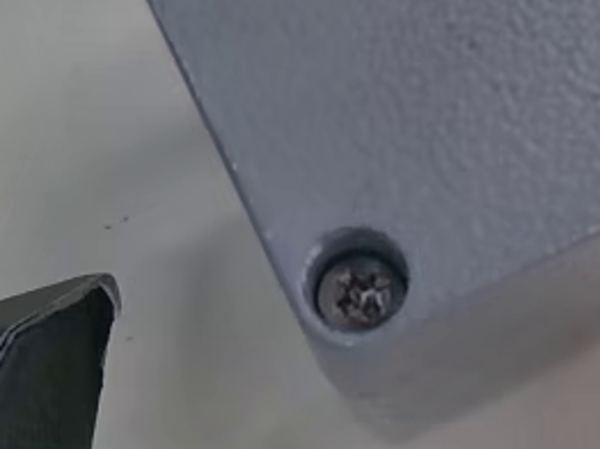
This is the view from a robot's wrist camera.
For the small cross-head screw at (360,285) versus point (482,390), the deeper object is point (482,390).
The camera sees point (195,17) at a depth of 8 cm.
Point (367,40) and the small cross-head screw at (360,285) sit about 2 cm from each other.
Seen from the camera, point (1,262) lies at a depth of 13 cm.
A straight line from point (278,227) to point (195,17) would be 2 cm long.
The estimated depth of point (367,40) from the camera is 8 cm.
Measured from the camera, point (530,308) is 8 cm away.
